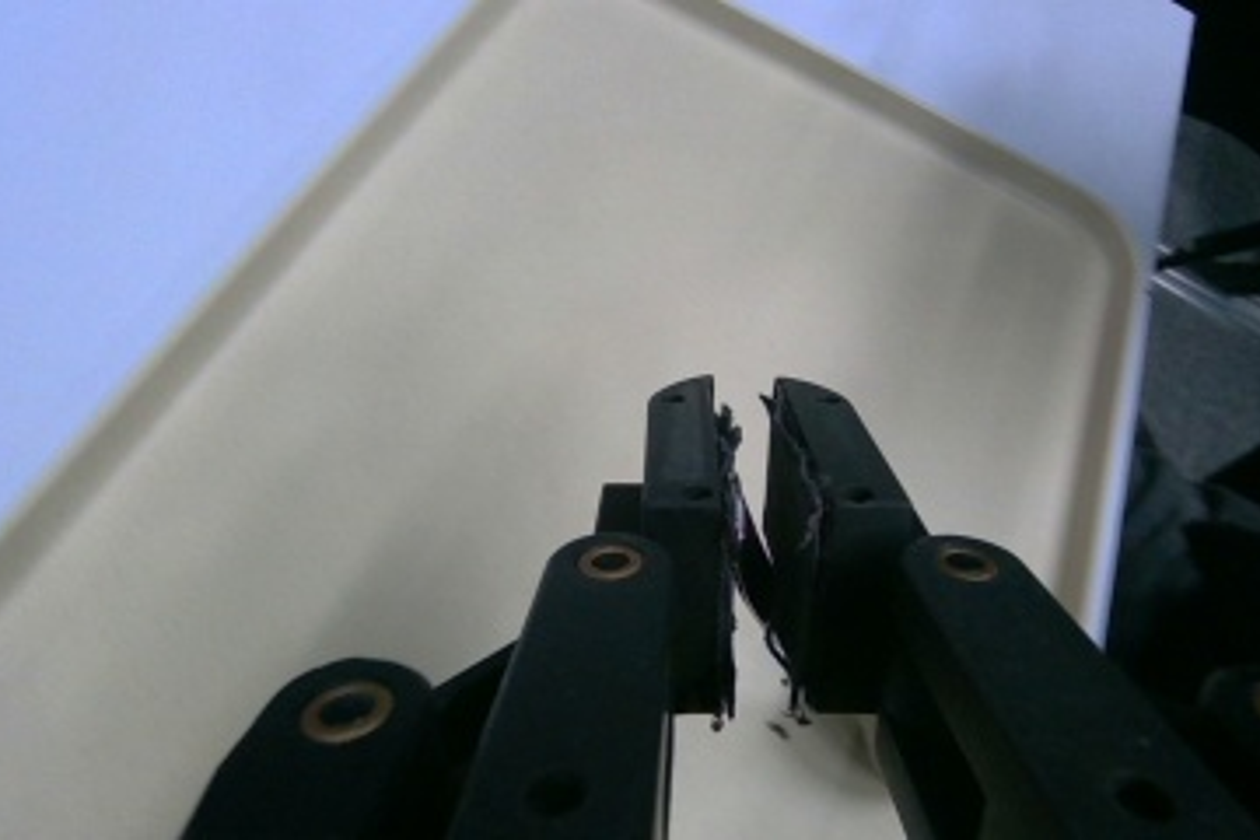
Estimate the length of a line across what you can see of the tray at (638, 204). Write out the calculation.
True size ≈ 36.2 cm
Edges: (52, 478), (1125, 241)
Apparent size = √((1125 − 52)² + (478 − 241)²) = 1099 px
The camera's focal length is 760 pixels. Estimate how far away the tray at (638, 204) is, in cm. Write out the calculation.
Depth = focal length × true size / apparent size = 760 × 36.2 / 1099 = 25.0 cm
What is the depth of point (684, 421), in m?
0.102
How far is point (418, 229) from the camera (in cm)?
23.8
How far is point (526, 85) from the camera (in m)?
0.271
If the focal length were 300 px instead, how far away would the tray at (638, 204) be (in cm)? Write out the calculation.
Depth = focal length × true size / apparent size = 300 × 36.2 / 1099 = 9.9 cm
